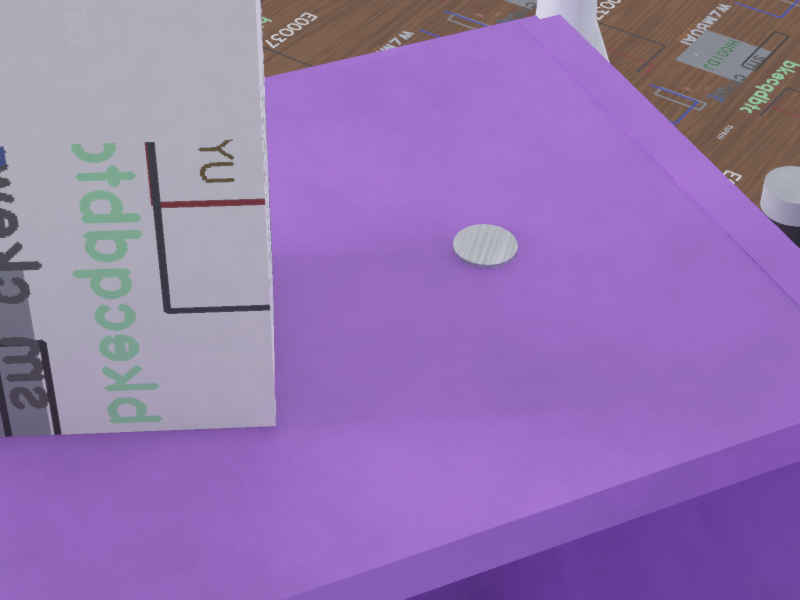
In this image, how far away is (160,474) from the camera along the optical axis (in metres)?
0.41

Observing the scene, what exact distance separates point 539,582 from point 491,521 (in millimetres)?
314

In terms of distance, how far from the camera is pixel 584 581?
2.162 feet

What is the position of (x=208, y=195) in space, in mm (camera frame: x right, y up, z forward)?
(-44, 24, 374)

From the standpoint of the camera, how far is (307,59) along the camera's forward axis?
2.33 meters

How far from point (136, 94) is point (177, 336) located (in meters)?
0.07

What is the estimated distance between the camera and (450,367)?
44.2cm

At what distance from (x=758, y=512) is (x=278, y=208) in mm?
177

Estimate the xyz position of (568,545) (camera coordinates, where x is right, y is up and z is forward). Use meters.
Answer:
(0.068, -0.099, 0.664)

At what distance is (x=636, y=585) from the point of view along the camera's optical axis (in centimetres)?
61.4

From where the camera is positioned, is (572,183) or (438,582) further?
(572,183)

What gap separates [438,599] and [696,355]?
348 mm

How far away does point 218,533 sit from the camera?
39.6 cm

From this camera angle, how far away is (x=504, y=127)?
0.53 meters

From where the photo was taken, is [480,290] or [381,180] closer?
[480,290]

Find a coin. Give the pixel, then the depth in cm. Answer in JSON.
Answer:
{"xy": [485, 246], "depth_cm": 47.9}

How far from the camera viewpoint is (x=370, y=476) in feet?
1.35

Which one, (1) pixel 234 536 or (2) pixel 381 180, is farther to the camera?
(2) pixel 381 180
